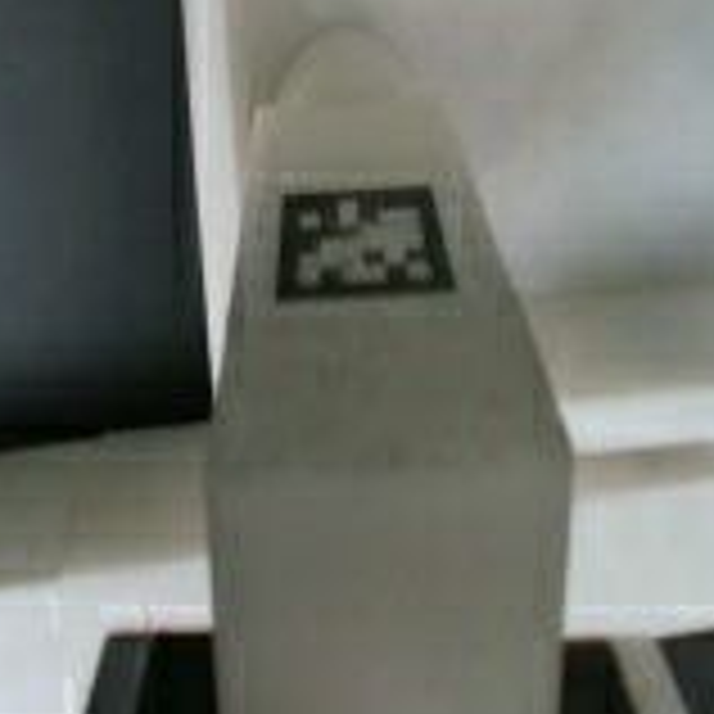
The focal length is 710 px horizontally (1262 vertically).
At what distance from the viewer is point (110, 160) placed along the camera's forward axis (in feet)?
0.467

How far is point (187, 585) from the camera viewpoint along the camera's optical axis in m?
0.137

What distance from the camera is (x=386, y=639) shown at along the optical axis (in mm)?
62

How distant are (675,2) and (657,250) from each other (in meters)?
0.029

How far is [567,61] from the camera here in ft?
0.462

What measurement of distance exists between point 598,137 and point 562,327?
0.074 feet

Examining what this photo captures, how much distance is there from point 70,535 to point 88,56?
0.054 meters

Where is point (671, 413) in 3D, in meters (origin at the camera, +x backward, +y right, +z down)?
(-0.133, 0.057, 0.006)

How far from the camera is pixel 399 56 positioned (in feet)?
0.454

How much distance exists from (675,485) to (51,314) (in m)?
0.126

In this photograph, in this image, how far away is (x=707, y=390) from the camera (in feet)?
0.434

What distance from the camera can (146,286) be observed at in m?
0.150

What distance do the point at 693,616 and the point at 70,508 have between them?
0.126 meters

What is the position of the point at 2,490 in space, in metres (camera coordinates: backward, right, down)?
(-0.153, -0.077, 0.016)

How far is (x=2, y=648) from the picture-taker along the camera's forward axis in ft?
0.456

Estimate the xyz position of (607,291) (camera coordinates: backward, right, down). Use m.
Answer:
(-0.154, 0.053, -0.008)

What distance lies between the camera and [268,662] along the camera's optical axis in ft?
0.203

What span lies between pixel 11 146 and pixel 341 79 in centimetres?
6.7
